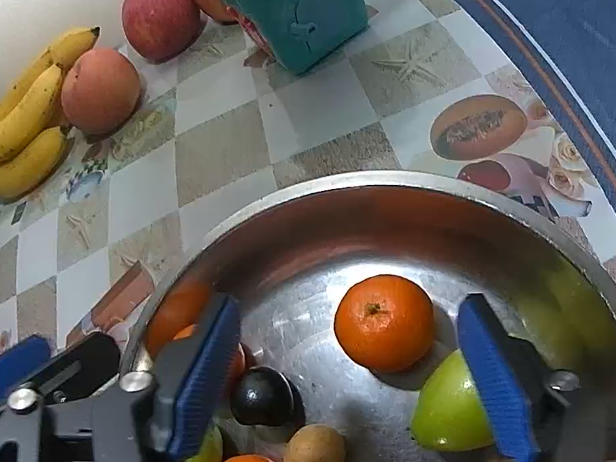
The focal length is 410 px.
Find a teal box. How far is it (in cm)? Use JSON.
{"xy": [308, 4], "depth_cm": 22.4}
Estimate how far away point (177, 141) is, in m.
0.271
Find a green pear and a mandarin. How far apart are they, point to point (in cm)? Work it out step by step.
Green pear: at (448, 411), depth ~ 12.4 cm
Mandarin: at (385, 322), depth ~ 14.5 cm
Offset across the image ~ 3.5 cm
Depth offset = 14.5 - 12.4 = 2.1 cm
Straight-line distance = sqrt(offset across the image**2 + depth offset**2) = sqrt(3.5**2 + 2.1**2) = 4.1 cm
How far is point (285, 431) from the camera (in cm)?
16.6
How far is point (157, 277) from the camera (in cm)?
22.4
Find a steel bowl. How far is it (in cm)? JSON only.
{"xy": [322, 204], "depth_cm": 18.2}
